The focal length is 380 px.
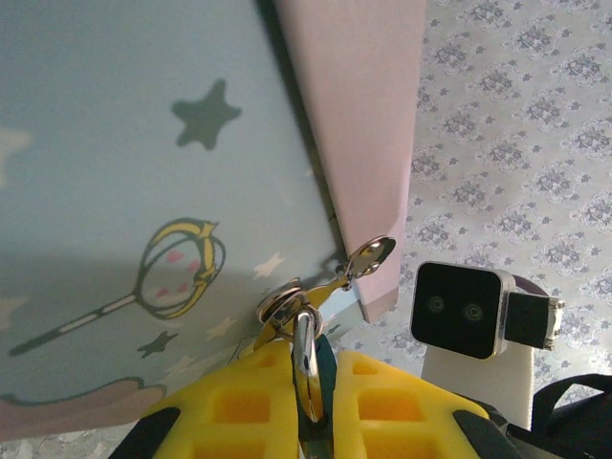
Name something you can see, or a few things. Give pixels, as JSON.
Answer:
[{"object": "silver hasp", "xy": [368, 258]}]

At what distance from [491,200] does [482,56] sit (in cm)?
23.6

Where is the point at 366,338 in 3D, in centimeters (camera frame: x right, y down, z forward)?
(9.6, 18.4, 64.1)

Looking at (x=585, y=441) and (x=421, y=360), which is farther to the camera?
(x=421, y=360)

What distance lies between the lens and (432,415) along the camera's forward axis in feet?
0.208

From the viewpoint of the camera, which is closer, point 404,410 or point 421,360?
point 404,410

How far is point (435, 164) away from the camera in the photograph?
24.55 inches

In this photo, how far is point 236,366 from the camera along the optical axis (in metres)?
0.080

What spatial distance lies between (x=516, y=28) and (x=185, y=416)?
2.424 ft

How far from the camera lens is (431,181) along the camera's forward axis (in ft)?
2.049

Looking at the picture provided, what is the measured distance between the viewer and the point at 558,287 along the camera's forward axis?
0.596 m

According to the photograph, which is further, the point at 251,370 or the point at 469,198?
the point at 469,198

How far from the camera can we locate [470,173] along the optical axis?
2.018 feet

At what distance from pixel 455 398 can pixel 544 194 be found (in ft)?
2.109

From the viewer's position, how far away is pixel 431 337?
0.602 ft

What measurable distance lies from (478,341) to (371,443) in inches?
5.35

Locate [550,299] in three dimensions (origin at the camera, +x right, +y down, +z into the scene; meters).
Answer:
(0.105, 0.031, 0.163)

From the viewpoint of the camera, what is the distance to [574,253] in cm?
59.2
